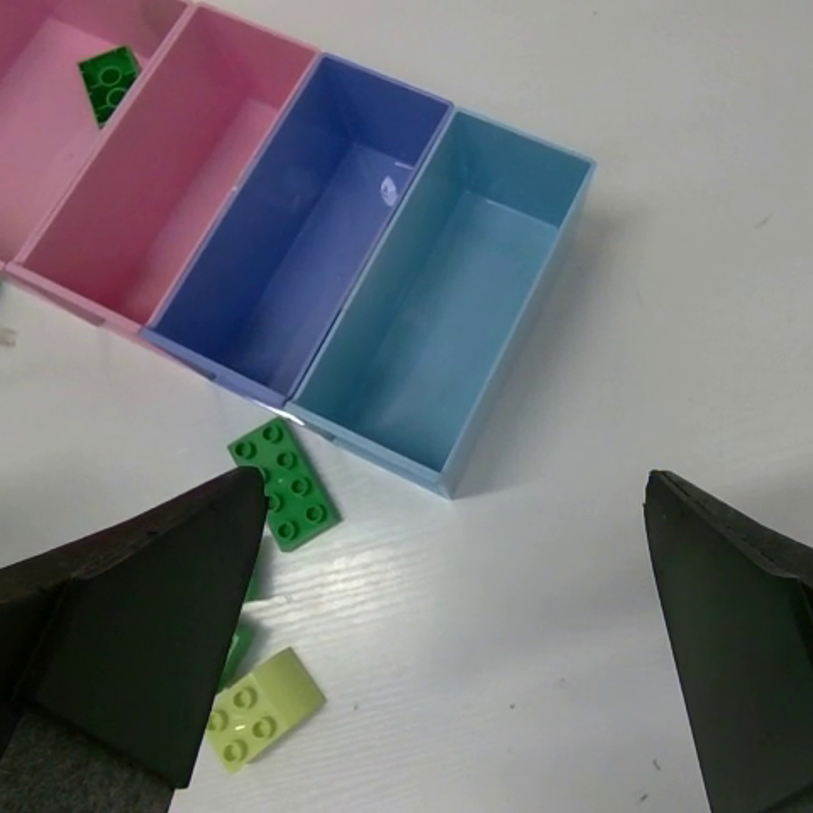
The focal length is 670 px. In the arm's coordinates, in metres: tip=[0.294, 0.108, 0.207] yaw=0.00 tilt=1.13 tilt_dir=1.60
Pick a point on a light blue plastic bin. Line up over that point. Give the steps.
Light blue plastic bin: pixel (403, 380)
Going straight down, the gripper lands at: (494, 538)
Error right in the image: about -0.047 m
Error up in the image: about 0.083 m
Image right, in the arm's axes = (cos(yaw), sin(yaw)) = (cos(0.00), sin(0.00)) = (1.000, 0.000)
Image up, in the arm's axes = (-sin(yaw), cos(yaw)) = (0.000, 1.000)
Move = error right * image right + error up * image up = -0.047 * (1.000, 0.000) + 0.083 * (0.000, 1.000) = (-0.047, 0.083) m
Target = tip + move = (0.294, 0.108) + (-0.047, 0.083) = (0.247, 0.191) m
Distance to move = sqrt((-0.047)^2 + 0.083^2) = 0.095 m
Already lined up (within 0.02 m)? 0.095 >= 0.02, so no
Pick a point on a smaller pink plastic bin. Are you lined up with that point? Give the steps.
Smaller pink plastic bin: pixel (117, 241)
Going straight down, the gripper lands at: (494, 538)
Error right in the image: about -0.197 m
Error up in the image: about 0.153 m
Image right, in the arm's axes = (cos(yaw), sin(yaw)) = (cos(0.00), sin(0.00)) = (1.000, 0.000)
Image up, in the arm's axes = (-sin(yaw), cos(yaw)) = (0.000, 1.000)
Move = error right * image right + error up * image up = -0.197 * (1.000, 0.000) + 0.153 * (0.000, 1.000) = (-0.197, 0.153) m
Target = tip + move = (0.294, 0.108) + (-0.197, 0.153) = (0.097, 0.261) m
Distance to move = sqrt((-0.197)^2 + 0.153^2) = 0.249 m
Lined up (within 0.02 m)? 0.249 >= 0.02, so no
